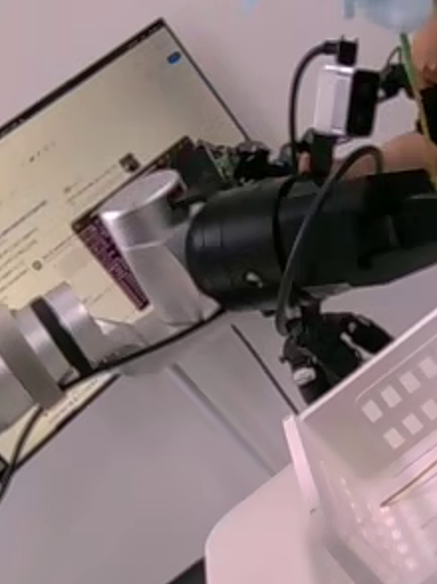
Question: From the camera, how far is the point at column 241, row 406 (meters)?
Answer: 2.54 meters

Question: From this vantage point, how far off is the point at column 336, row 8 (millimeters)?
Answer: 2375 millimeters

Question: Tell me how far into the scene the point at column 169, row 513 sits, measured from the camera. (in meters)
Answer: 2.64 meters

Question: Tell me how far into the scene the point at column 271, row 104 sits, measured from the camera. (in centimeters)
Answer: 242 centimeters

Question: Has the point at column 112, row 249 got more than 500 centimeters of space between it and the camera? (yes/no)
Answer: No

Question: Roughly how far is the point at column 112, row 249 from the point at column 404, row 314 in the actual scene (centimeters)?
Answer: 106 centimeters

